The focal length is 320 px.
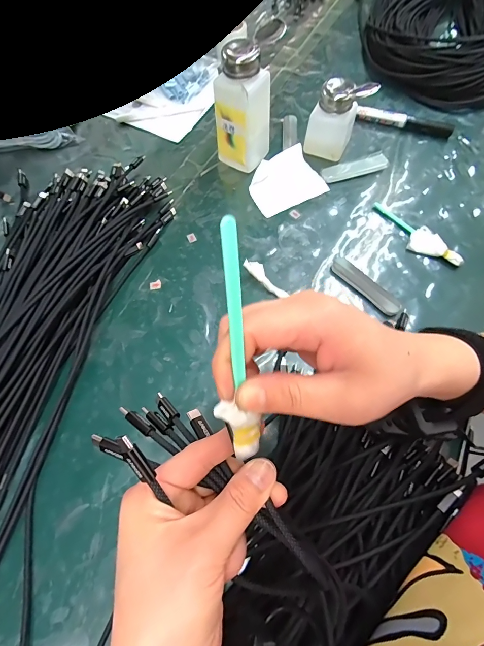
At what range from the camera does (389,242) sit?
36.9 cm

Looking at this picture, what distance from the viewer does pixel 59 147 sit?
0.47 meters

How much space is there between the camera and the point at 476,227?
378 mm

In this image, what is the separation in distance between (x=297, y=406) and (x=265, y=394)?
1.5cm

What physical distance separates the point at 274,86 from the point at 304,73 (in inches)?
2.35

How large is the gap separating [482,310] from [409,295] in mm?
74

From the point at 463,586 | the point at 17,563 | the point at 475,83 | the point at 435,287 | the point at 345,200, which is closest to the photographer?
the point at 463,586

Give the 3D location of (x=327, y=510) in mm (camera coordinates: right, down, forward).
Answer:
(65, 141, 239)

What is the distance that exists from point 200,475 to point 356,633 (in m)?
0.18

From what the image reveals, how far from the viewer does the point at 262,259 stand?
0.36 meters

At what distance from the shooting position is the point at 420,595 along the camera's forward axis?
186 mm

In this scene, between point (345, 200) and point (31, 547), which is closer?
point (31, 547)

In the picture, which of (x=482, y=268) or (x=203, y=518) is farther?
(x=482, y=268)

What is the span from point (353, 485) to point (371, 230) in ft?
0.92

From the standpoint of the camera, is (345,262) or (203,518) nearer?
(203,518)

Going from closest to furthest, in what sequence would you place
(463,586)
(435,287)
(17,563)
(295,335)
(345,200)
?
(295,335) < (463,586) < (17,563) < (435,287) < (345,200)

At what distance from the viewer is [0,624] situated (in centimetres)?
24.1

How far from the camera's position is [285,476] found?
257 millimetres

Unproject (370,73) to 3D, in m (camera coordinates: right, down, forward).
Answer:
(0.206, -0.398, 0.509)

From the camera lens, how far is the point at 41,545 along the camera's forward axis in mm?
262

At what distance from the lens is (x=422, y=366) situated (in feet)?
0.55

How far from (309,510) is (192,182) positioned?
39.3 cm

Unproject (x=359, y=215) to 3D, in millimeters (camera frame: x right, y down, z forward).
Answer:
(143, -130, 386)
